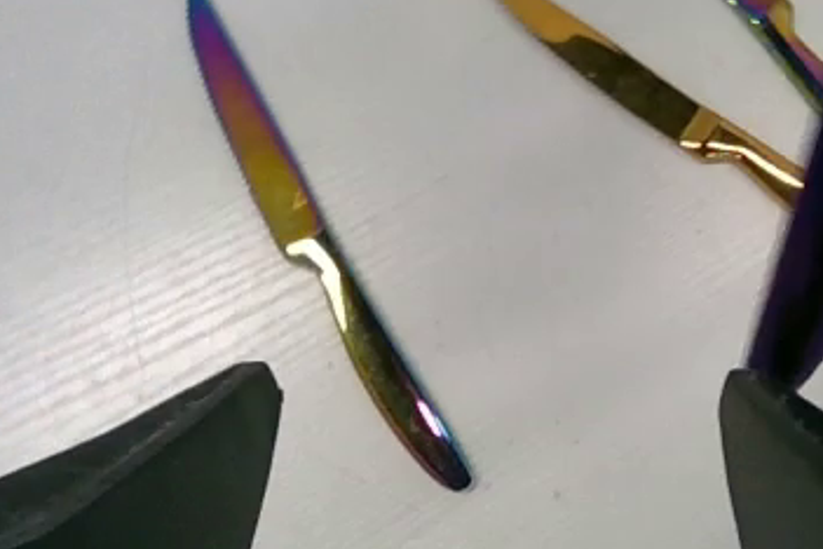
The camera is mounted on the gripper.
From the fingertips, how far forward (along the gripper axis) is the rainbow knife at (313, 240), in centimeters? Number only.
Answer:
14.0
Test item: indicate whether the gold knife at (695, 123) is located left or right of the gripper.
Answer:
right
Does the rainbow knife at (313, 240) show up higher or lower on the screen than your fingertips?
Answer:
Higher.
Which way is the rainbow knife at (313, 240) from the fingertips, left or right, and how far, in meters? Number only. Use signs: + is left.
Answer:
0.075
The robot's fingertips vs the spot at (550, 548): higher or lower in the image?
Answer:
Higher.
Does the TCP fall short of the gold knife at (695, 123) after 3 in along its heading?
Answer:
Yes.
